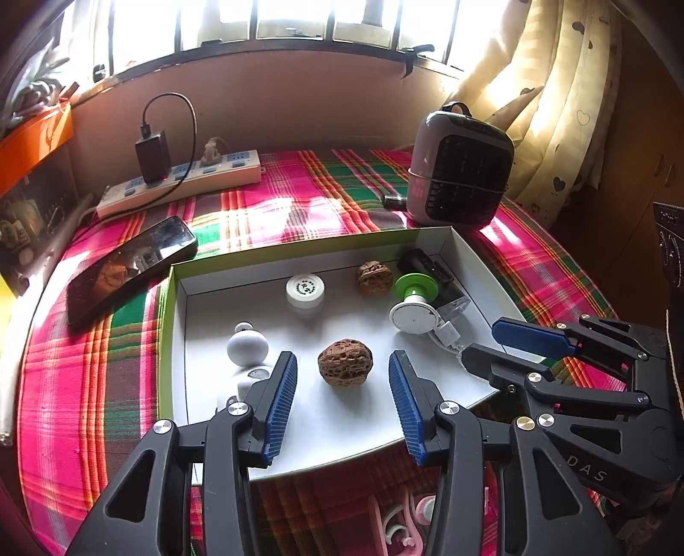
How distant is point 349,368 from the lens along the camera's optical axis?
0.461 feet

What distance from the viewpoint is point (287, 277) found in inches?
8.24

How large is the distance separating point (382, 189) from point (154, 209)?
315mm

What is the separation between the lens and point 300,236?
0.247 m

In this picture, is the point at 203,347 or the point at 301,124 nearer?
the point at 203,347

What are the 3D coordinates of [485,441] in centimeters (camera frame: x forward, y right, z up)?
(6.4, 4.5, -4.7)

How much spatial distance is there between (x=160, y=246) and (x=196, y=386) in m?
0.151

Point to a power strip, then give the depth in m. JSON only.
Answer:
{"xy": [221, 177], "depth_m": 0.296}

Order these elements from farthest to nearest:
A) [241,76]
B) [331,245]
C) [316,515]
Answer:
[241,76], [331,245], [316,515]

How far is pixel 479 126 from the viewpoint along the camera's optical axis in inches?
7.85

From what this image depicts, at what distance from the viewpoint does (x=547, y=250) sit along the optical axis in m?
0.305

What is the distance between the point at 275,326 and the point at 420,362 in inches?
4.07

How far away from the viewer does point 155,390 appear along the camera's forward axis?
13.6 cm

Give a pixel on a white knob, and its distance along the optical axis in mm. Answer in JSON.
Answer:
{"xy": [247, 347], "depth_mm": 144}

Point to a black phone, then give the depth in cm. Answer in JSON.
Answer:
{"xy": [128, 265], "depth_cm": 19.0}

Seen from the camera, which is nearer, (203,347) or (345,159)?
(203,347)

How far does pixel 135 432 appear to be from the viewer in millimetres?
113

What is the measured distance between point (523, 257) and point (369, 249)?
0.726ft

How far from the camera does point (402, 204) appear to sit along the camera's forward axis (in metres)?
0.304

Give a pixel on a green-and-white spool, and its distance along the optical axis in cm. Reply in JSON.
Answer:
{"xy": [416, 300], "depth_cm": 17.4}

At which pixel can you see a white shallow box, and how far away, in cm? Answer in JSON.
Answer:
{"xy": [479, 265], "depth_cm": 20.2}

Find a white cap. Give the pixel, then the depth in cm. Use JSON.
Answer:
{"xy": [305, 290], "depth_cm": 18.0}

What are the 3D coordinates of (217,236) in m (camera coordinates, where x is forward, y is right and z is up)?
(0.240, -0.125, 0.054)
